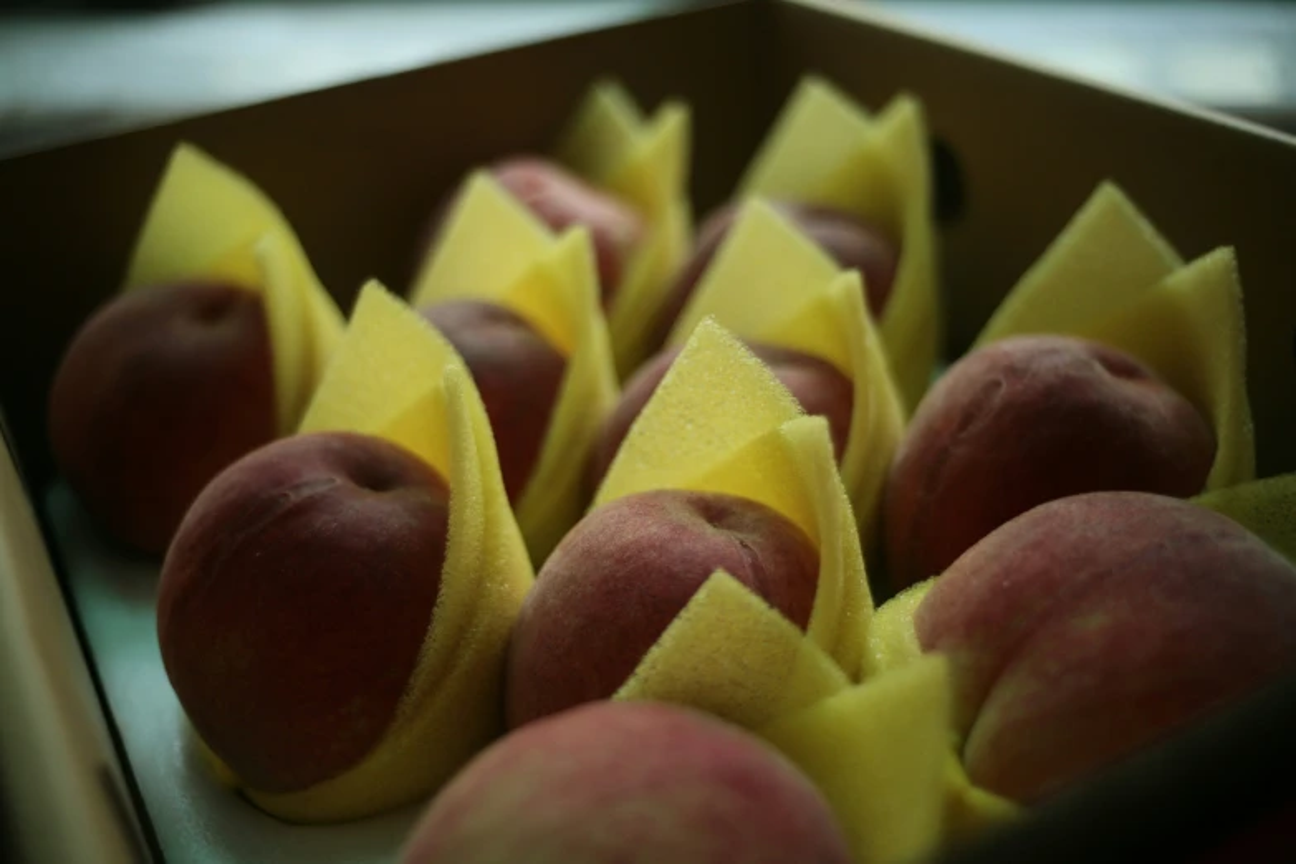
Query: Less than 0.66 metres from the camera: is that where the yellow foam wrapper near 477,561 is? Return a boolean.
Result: true
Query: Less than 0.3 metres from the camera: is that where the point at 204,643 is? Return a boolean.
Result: false
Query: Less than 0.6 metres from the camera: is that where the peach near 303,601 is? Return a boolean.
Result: true
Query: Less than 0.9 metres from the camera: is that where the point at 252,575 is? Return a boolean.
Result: true
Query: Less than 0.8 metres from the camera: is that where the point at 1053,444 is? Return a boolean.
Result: true
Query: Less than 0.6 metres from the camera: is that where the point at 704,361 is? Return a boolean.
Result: true
